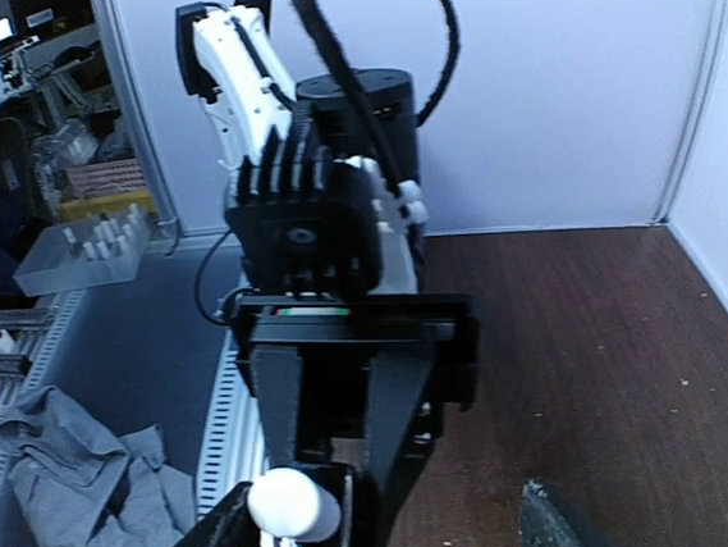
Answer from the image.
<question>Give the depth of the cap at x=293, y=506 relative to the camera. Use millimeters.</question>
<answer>82 millimeters.</answer>
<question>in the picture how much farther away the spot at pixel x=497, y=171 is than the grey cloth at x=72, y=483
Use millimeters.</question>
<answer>337 millimeters.</answer>
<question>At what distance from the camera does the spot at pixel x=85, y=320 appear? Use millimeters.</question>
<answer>658 millimeters.</answer>
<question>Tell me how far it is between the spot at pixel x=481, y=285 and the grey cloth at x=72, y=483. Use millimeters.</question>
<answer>636 millimeters.</answer>
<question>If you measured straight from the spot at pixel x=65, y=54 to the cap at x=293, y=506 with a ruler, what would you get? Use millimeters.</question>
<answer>893 millimeters.</answer>
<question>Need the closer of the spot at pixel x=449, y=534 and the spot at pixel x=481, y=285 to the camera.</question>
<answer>The spot at pixel x=449, y=534.</answer>
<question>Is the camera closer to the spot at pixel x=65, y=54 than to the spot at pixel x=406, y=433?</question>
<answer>No.</answer>
